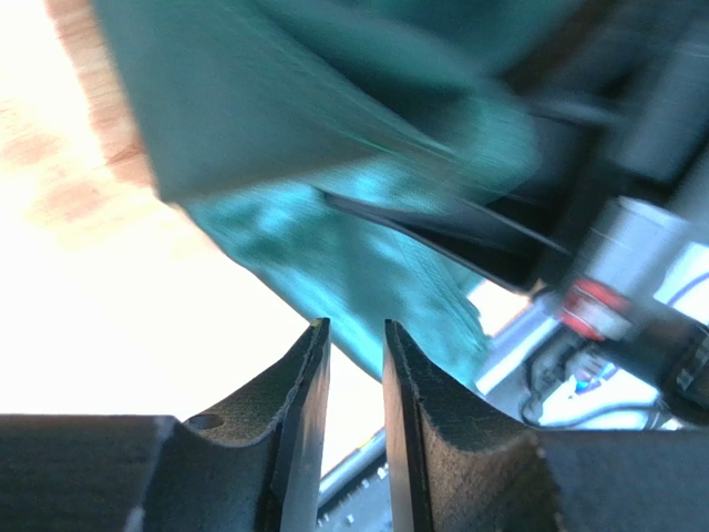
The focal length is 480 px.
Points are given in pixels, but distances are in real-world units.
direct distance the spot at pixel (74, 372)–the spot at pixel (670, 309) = 40 cm
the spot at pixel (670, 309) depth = 37 cm
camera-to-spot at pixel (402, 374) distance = 10 cm
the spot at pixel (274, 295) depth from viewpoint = 19 cm
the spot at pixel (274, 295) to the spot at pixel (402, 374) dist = 10 cm
